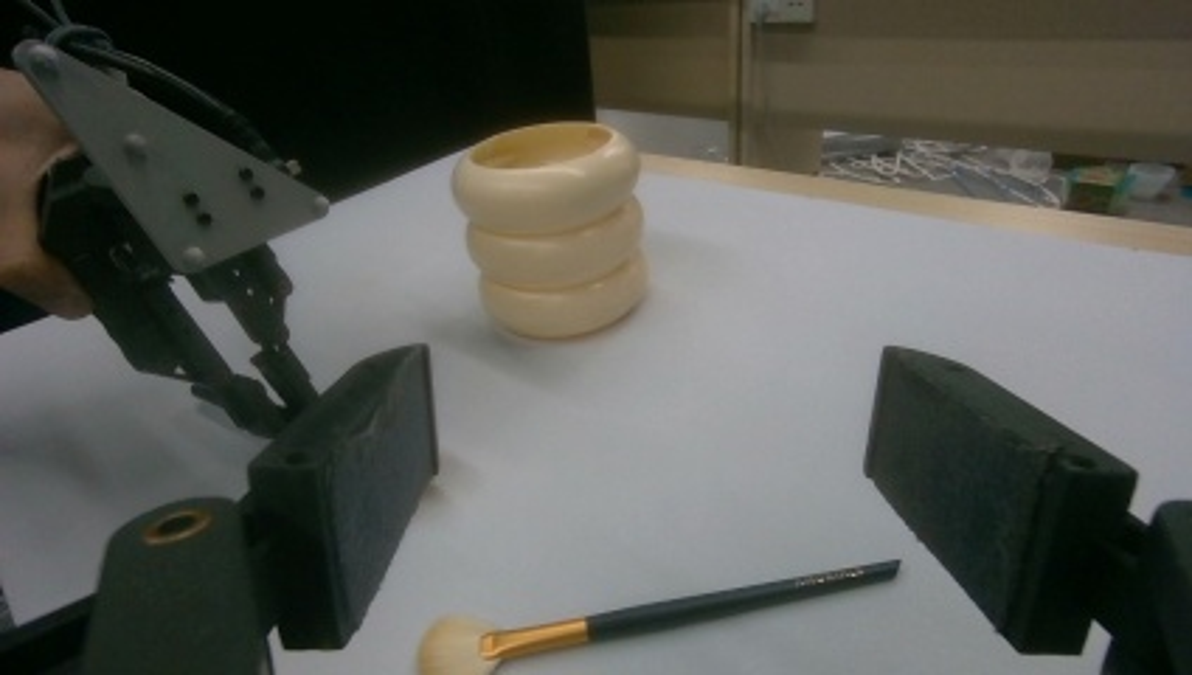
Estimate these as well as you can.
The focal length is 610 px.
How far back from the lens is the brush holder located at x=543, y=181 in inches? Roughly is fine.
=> 12 inches.
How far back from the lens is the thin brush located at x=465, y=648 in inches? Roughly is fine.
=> 8 inches.
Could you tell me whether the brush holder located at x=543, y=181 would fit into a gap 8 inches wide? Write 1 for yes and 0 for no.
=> 1
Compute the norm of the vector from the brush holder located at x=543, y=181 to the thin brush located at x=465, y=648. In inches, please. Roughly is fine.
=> 8 inches.
